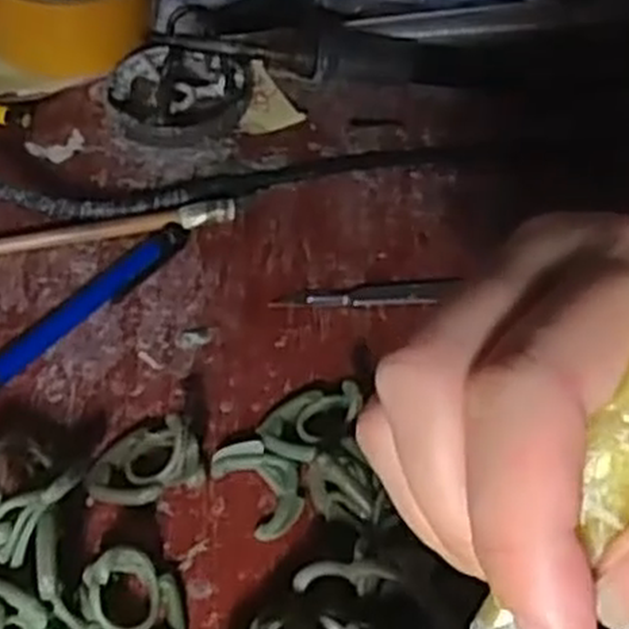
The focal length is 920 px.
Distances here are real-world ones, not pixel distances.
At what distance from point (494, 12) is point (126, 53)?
19.4 cm

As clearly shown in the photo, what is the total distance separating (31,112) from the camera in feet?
1.40

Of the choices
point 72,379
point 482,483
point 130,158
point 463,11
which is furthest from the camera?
point 463,11

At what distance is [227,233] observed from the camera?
0.39 m

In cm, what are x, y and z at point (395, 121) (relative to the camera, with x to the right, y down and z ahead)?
(3.9, -9.4, 44.0)

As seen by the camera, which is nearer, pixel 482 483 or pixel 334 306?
pixel 482 483

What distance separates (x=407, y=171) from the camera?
1.380ft

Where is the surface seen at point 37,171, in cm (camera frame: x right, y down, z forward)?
(-12.4, -6.4, 40.9)

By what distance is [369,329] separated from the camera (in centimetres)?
36.3

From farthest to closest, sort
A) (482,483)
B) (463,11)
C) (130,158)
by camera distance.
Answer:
(463,11)
(130,158)
(482,483)

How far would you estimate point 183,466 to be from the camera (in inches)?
11.96

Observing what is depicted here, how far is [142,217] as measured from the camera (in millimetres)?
386

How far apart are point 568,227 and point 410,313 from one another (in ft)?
0.61

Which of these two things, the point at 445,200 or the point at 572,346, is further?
the point at 445,200

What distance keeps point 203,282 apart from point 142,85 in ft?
0.42

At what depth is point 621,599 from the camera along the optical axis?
16.0cm

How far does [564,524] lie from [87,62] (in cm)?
36.8

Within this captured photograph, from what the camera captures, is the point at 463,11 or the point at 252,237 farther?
the point at 463,11

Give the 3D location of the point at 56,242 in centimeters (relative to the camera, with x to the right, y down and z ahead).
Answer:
(-10.6, -3.0, 37.8)

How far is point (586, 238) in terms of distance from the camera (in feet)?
0.59

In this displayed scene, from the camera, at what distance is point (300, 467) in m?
0.32

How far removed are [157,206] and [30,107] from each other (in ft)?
0.30

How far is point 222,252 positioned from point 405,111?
12.6 cm
